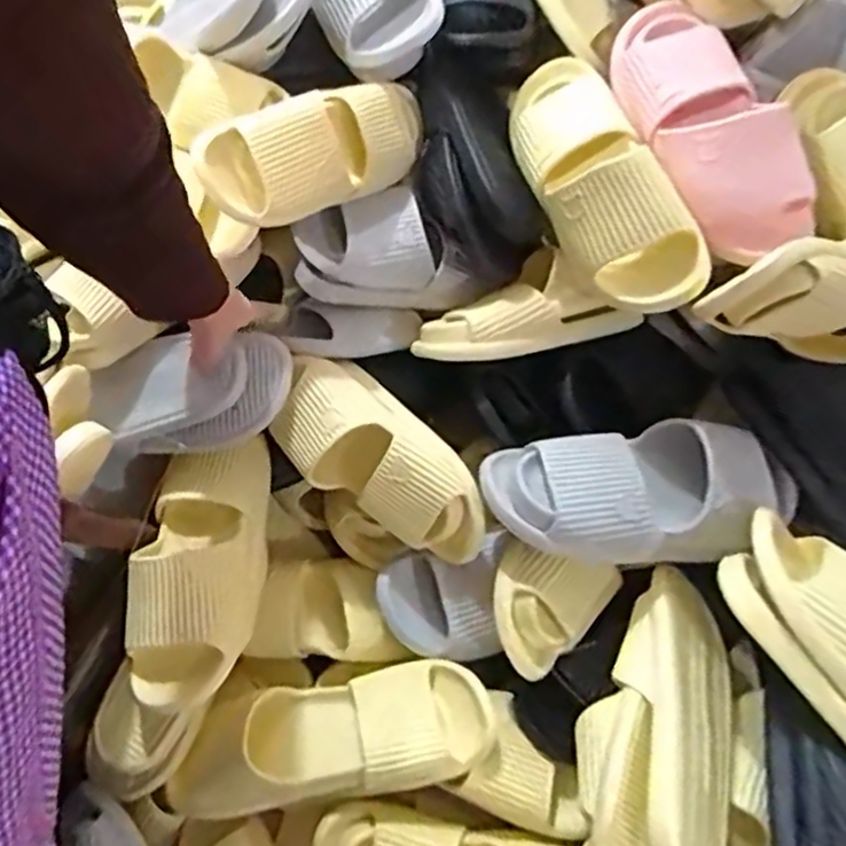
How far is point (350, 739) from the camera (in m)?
0.65
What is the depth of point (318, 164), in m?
0.66
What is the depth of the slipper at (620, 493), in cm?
66.5
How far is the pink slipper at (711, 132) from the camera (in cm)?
68.5
